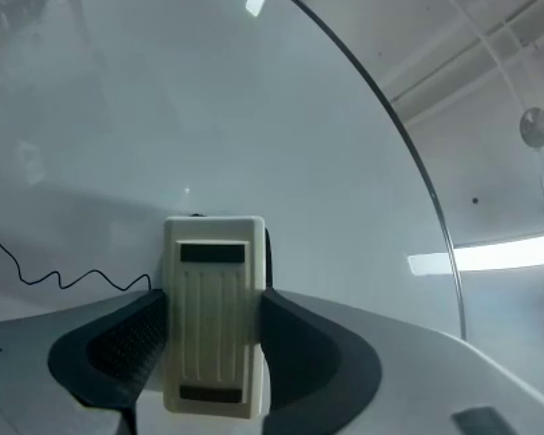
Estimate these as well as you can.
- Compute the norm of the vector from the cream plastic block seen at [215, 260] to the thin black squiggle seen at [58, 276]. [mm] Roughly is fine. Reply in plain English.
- Roughly 100 mm.
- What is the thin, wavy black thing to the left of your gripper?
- A squiggly black line
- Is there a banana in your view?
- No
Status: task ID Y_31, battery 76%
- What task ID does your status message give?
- Y_31
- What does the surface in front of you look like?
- It is a smooth, plain, pale grey-white surface with a curved edge.
